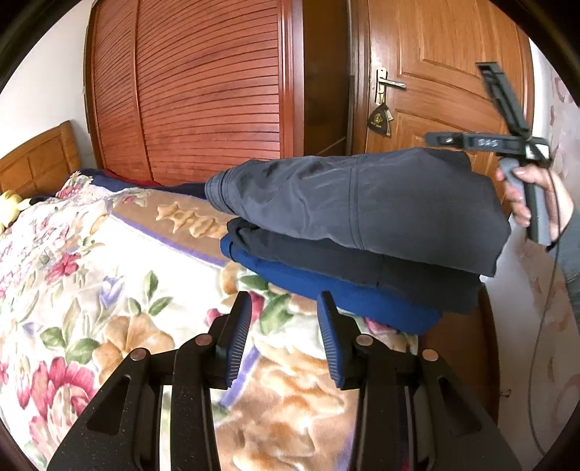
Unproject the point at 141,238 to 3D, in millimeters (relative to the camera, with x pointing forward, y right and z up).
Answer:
(431, -322, 10)

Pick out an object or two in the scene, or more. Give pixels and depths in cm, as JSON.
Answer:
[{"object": "floral blanket", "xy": [109, 275], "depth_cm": 37.5}]

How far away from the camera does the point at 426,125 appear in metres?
0.686

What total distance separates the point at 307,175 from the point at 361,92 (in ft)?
2.640

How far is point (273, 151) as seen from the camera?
1.741 ft

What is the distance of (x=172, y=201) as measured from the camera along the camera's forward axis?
51.0 centimetres

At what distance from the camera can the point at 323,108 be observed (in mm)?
531

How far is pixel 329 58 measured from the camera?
1.550ft

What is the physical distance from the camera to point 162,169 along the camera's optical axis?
768 mm

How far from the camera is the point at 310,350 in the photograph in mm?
240

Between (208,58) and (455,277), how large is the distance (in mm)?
712

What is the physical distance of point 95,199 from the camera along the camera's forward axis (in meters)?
0.688

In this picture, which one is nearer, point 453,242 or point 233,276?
point 453,242

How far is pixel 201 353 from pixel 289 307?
22.9 centimetres

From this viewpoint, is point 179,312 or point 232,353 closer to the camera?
point 232,353

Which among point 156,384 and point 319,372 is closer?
point 156,384

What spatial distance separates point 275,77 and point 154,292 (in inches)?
20.29

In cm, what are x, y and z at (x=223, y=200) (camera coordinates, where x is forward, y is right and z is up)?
(26.2, -7.4, 5.1)
